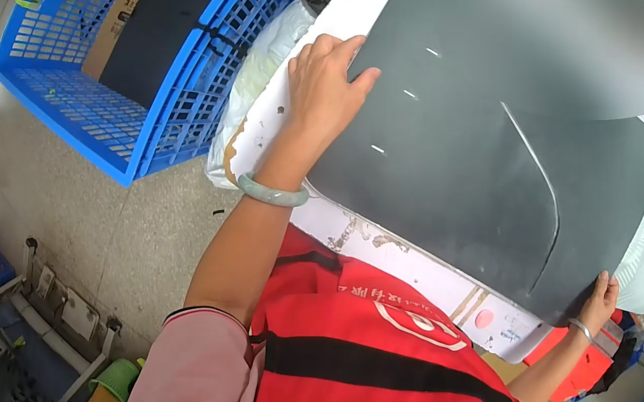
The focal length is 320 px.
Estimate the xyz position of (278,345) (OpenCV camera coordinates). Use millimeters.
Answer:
(-33, 107, 215)

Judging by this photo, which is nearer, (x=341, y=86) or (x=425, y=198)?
(x=341, y=86)

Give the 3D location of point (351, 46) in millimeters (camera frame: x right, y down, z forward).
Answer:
(30, -167, 309)

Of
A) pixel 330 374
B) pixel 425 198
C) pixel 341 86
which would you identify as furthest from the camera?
pixel 425 198

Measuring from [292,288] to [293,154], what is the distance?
192 mm

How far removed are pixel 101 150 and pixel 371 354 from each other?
0.681 metres

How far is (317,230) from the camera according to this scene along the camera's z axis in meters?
0.401

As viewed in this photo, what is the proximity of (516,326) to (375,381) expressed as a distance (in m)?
0.373

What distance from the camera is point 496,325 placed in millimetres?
421

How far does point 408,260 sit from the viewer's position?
0.405 metres

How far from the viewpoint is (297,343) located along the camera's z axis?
0.711ft

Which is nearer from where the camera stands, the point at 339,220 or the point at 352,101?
the point at 352,101

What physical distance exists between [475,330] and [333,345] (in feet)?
1.070

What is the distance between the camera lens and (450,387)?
0.191m

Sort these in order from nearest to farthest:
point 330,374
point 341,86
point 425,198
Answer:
point 330,374
point 341,86
point 425,198

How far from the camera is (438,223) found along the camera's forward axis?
0.386 metres

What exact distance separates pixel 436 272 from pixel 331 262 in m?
0.148

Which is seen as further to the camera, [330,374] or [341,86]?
[341,86]

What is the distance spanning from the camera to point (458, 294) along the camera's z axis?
1.345ft

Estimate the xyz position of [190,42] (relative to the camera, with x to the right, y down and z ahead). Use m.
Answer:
(-0.248, -0.302, 0.503)

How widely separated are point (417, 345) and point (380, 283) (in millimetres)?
143

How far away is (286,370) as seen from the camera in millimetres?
197

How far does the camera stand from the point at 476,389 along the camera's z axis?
199 mm
